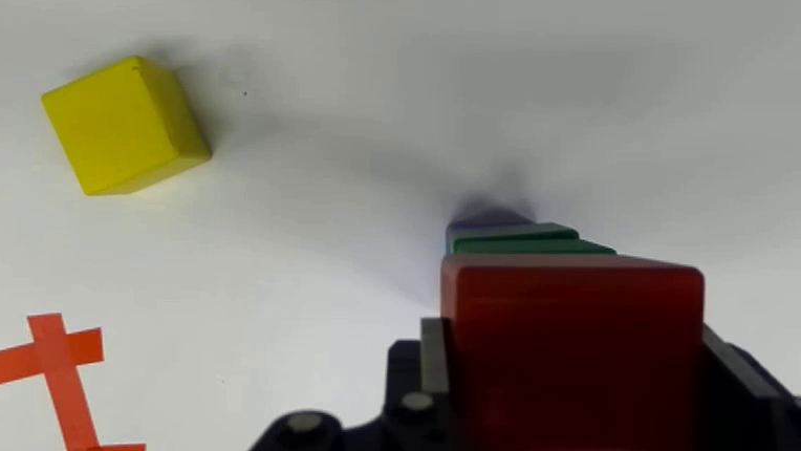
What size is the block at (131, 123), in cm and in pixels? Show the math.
Physical size ≈ 5.9 cm
Edges: (66, 153), (185, 100)
Apparent size = sqrt((185 - 66)^2 + (153 - 100)^2) = 130 px
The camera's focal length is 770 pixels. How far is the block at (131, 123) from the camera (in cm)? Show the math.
Distance from the camera = focal length * physical size / apparent size = 770 * 5.9 / 130 = 34.9 cm
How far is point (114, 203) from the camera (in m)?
0.391
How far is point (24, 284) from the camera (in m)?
0.396
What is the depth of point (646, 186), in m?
0.392
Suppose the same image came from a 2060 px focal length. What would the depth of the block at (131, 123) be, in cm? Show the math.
Distance from the camera = focal length * physical size / apparent size = 2060 * 5.9 / 130 = 93.5 cm
